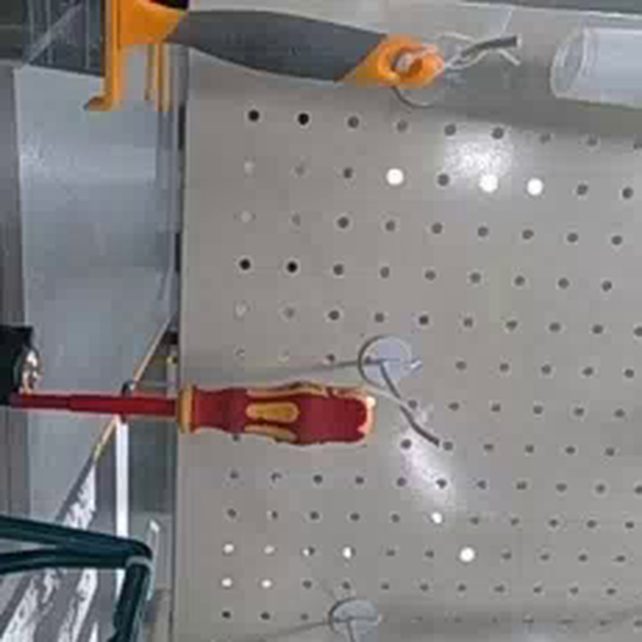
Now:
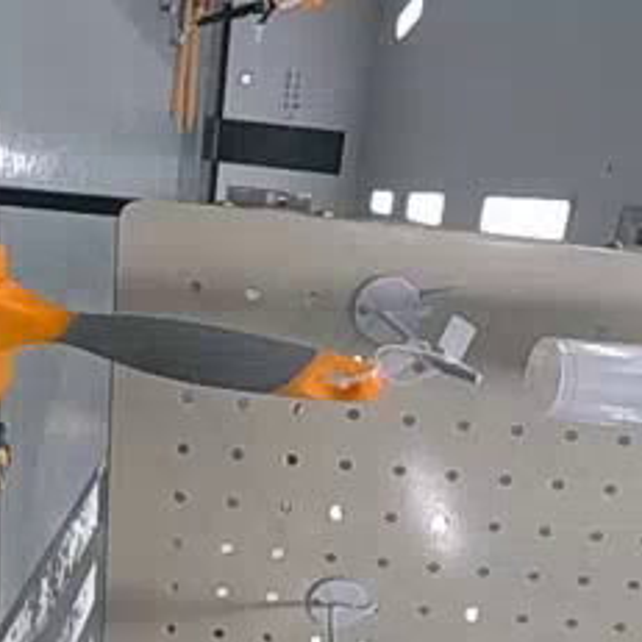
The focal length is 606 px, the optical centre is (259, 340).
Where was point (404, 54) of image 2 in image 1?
hidden
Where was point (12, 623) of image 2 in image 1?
[19, 601]
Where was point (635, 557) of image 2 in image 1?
[640, 302]
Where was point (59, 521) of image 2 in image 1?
[59, 501]
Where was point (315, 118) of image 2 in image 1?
hidden
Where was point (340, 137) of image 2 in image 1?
hidden
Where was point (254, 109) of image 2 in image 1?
hidden
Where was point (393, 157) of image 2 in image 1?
hidden
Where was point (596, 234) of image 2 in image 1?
hidden
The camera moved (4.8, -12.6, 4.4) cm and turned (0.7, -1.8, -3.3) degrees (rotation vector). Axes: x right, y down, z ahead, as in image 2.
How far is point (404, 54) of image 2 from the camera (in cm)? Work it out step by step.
In image 1: hidden, so can't triangulate
Depth: about 469.5 cm
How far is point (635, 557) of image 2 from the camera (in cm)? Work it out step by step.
In image 1: (640, 302)
Lens distortion: small
Without the rotation = (640, 302) rotated by (-0.7, 1.8, 3.3) degrees = (668, 332)
Disparity in y = 332 - 557 = -225 px
Pixels from centre = 332 - 340 = -8 px
Depth = (focal length * move down - pixels from centre * move ahead) / disparity = (606 * (-12.6) - (-8) * 4.4) / (-225) = (-7635.6 - (-35.2)) / (-225) = -7600.4 / (-225) = 33.8 cm
